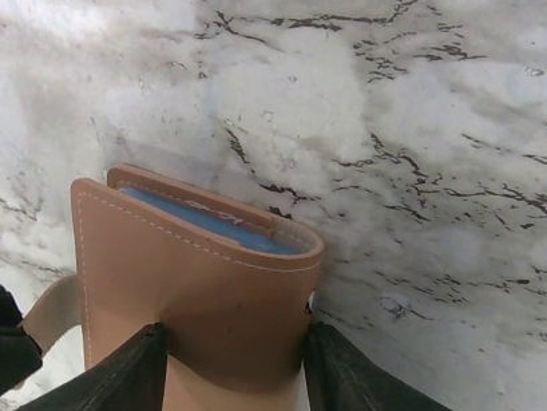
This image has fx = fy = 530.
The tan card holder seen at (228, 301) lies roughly 0.8 in from the fingertips.
